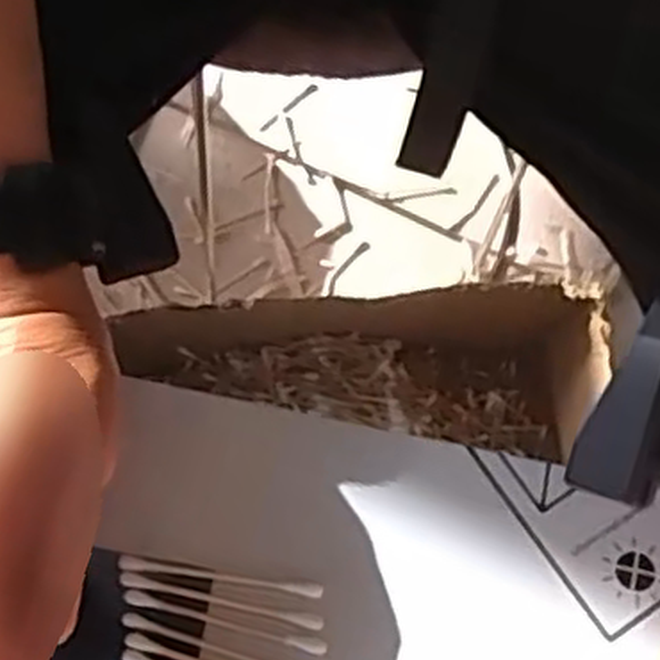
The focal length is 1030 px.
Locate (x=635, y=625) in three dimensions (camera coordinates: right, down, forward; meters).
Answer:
(0.108, 0.105, 0.371)

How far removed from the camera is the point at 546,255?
0.91m

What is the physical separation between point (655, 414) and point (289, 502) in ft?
0.43

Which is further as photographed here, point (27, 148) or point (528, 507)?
point (528, 507)

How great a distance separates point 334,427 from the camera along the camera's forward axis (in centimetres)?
38.9

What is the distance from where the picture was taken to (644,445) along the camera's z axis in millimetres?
333

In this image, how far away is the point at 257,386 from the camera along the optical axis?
78.3cm

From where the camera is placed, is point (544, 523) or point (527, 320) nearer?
point (544, 523)

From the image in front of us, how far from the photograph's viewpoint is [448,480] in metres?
0.39

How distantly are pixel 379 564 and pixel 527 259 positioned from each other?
57.4cm

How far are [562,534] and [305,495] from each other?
9.4 cm

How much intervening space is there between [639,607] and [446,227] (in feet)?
1.87

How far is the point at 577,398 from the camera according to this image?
761 mm

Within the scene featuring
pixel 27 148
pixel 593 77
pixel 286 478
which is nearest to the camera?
pixel 27 148

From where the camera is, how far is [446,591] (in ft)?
1.22

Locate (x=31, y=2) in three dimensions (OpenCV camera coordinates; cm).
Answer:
(-10.3, -11.3, 35.0)

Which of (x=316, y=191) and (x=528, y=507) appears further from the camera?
(x=316, y=191)

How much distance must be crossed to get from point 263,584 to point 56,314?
12.2 cm

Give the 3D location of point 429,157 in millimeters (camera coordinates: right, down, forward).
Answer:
(47, -83, 504)

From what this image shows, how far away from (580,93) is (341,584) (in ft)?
0.73

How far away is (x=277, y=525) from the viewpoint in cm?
37.4

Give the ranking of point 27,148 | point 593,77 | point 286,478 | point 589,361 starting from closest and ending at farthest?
point 27,148 < point 286,478 < point 593,77 < point 589,361

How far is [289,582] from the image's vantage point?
0.37 meters
